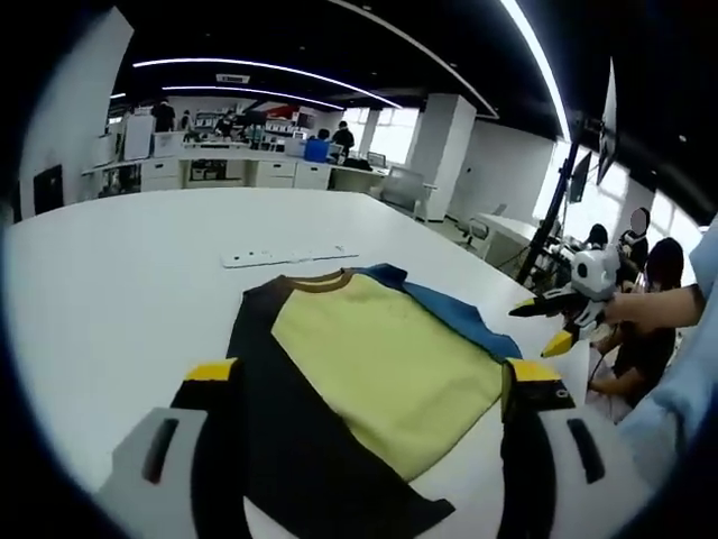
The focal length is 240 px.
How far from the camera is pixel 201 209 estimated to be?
1.756 feet

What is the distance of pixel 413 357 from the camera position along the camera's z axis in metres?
0.28

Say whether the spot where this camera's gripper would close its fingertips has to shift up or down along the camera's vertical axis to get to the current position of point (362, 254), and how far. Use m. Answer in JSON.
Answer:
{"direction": "up", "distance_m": 0.071}

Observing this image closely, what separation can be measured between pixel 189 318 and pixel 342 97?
272.34 inches

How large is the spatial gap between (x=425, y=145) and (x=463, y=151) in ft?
2.60

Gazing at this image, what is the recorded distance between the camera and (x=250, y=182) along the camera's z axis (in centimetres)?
214.5

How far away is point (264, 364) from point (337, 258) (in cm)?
30.4

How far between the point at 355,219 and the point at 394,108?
5.93 m

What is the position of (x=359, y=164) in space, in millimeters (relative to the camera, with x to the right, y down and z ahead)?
(-132, -1174, 2646)

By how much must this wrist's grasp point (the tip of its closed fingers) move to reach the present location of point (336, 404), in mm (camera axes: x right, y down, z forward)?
(-28, 73, 55)

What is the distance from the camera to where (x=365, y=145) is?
5.93 meters

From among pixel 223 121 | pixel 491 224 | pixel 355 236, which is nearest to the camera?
pixel 355 236

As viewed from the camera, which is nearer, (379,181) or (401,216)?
(401,216)

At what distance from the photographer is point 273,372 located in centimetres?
19.7

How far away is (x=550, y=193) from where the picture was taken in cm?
342.8

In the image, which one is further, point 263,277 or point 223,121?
point 223,121

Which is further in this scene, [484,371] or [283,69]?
[283,69]

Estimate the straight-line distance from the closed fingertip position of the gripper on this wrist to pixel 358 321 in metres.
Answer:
0.20

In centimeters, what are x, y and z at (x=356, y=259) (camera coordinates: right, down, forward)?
(-3.0, -0.7, 50.0)

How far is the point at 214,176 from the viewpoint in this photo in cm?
354.9

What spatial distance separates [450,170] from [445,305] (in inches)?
171.82

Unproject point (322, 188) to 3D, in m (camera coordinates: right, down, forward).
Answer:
(-0.510, -0.798, 2.393)

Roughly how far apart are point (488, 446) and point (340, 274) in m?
0.35

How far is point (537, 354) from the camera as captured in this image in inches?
13.38

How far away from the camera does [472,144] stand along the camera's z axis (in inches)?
174.64

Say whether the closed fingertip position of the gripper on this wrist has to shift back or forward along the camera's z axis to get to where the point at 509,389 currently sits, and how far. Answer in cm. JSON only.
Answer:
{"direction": "back", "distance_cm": 4.7}

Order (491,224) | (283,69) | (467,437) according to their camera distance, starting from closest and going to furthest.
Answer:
(467,437) → (491,224) → (283,69)
